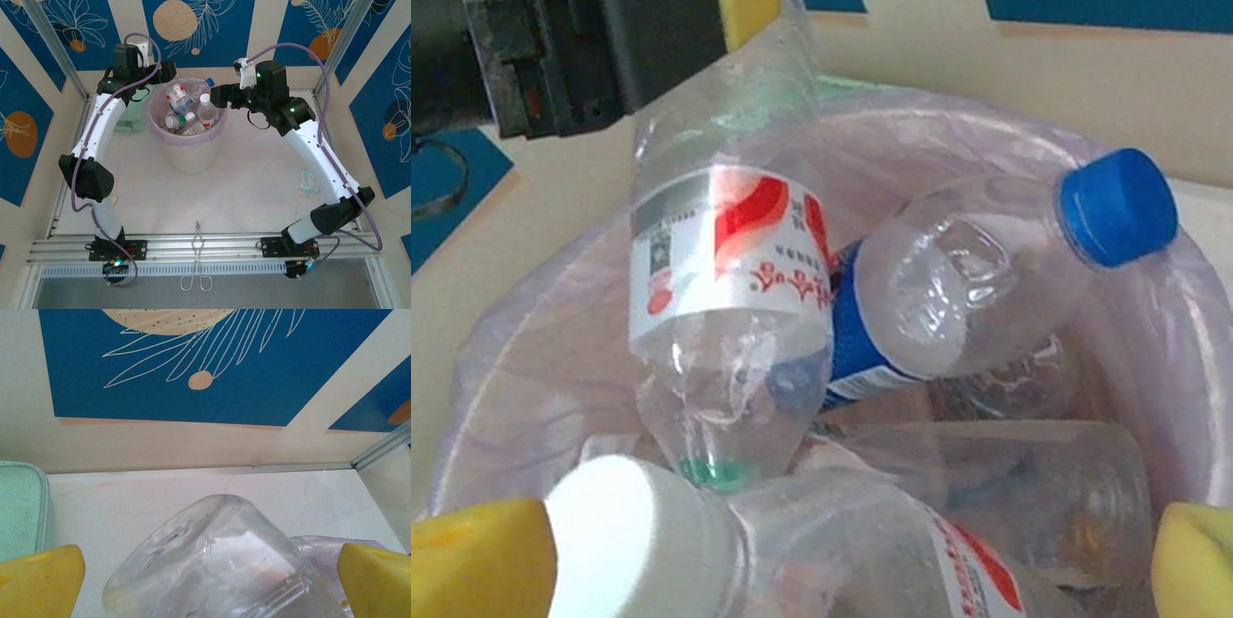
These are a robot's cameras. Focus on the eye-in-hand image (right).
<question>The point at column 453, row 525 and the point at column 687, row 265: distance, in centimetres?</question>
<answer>15 cm</answer>
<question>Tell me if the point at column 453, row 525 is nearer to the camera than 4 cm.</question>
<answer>no</answer>
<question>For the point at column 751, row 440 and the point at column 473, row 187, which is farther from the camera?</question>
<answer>the point at column 473, row 187</answer>
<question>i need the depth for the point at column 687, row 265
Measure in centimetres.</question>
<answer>23 cm</answer>
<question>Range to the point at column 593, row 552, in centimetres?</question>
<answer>13 cm</answer>
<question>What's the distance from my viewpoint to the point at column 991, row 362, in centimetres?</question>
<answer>24 cm</answer>
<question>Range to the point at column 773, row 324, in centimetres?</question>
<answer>23 cm</answer>
